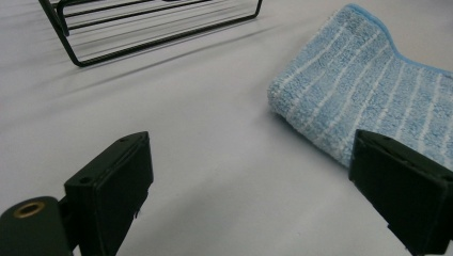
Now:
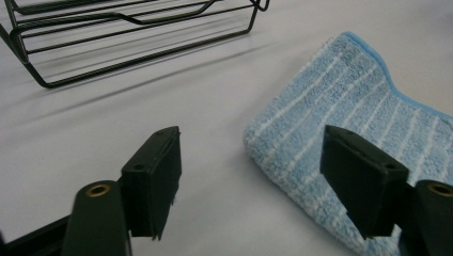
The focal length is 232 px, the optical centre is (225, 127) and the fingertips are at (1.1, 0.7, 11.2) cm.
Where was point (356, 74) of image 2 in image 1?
[361, 40]
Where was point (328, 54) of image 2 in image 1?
[334, 25]
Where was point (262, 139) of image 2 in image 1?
[287, 91]
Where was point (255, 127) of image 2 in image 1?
[279, 81]
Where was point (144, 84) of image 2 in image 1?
[167, 61]
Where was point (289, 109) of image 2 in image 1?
[306, 67]
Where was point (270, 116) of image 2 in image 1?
[291, 73]
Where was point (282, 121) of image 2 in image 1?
[302, 76]
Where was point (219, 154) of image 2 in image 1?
[244, 114]
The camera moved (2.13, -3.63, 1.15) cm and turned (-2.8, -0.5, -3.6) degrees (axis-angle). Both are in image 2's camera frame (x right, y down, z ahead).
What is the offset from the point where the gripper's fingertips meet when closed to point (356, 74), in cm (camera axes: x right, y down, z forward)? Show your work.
Match in image 1: (361, 40)
Lens distortion: small
Without the rotation = (361, 40) rotated by (2.8, 0.5, 3.6) degrees = (372, 35)
Parallax in y = 35 − 74 = -39 px
Pixels from centre = 35 − 127 = -92 px
Depth = (focal length × move down − pixels from centre × move ahead) / parallax = (232 × (-3.63) − (-92) × 1.15) / (-39) = (-842.16 − (-105.8)) / (-39) = -736.36 / (-39) = 18.9 cm
Right of the camera = (x − centre x) × depth / focal length = (356 − 225) × 18.9 / 232 = 10.7 cm
Down from the camera = (y − centre y) × depth / focal length = (74 − 127) × 18.9 / 232 = -4.3 cm
Offset = (right, down, depth) − fingertips = (10.7, -4.3, 18.9) − (1.1, 0.7, 11.2) = (9.6, -5.0, 7.7) cm
Between the fingers? no
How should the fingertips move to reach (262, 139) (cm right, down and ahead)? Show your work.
Match in image 1: (287, 91)
Lens distortion: small
Without the rotation = (287, 91) rotated by (2.8, 0.5, 3.6) degrees = (292, 83)
Parallax in y = 83 − 139 = -56 px
Pixels from centre = 83 − 127 = -44 px
Depth = (focal length × move down − pixels from centre × move ahead) / parallax = (232 × (-3.63) − (-44) × 1.15) / (-56) = (-842.16 − (-50.6)) / (-56) = -791.56 / (-56) = 14.1 cm
Right of the camera = (x − centre x) × depth / focal length = (262 − 225) × 14.1 / 232 = 2.2 cm
Down from the camera = (y − centre y) × depth / focal length = (139 − 127) × 14.1 / 232 = 0.7 cm
Offset = (right, down, depth) − fingertips = (2.2, 0.7, 14.1) − (1.1, 0.7, 11.2) = (1.1, 0.0, 2.9) cm
Between the fingers? no
